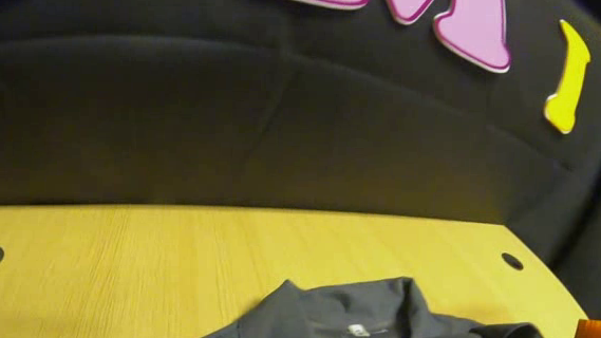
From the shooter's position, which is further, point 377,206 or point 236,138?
point 377,206

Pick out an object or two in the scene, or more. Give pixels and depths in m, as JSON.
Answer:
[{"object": "yellow wooden table", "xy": [97, 294], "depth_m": 0.250}]

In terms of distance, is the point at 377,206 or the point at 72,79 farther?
the point at 377,206

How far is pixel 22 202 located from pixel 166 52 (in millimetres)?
325

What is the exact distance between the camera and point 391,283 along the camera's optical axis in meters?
0.355

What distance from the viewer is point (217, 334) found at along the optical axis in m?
0.241

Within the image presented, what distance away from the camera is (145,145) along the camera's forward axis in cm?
35.7

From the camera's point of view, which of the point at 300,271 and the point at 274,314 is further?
the point at 300,271

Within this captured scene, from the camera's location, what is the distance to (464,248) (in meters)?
0.509

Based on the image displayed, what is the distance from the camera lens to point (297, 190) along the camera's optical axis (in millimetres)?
461

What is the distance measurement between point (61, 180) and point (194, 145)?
0.185m

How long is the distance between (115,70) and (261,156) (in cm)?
19.7

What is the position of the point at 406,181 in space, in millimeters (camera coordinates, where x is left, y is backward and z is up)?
(-153, -476, -11)

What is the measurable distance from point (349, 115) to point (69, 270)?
354mm

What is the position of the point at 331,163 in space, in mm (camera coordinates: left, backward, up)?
(-39, -428, 9)

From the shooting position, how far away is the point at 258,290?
31.3 centimetres

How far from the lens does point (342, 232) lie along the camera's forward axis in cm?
46.3

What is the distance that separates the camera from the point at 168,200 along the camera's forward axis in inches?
16.98
